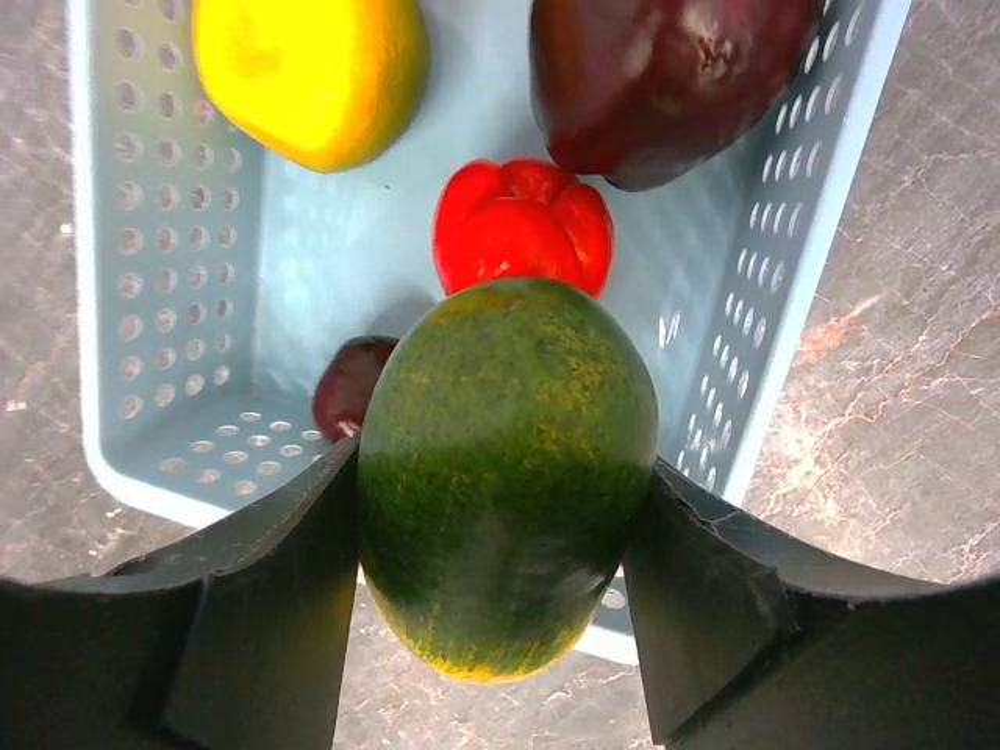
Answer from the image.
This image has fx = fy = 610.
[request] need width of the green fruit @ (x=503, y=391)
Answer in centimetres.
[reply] Roughly 5.4cm.
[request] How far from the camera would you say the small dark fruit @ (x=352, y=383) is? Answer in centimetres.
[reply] Roughly 22.4cm from the viewpoint.
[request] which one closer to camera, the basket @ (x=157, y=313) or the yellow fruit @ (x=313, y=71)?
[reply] The yellow fruit is in front.
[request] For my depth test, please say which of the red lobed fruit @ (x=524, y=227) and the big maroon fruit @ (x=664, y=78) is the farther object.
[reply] The red lobed fruit is the more distant one.
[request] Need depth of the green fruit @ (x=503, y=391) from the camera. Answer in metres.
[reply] 0.099m.
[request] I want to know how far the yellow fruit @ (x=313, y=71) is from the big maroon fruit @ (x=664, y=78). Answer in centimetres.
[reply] That's roughly 10.4cm.
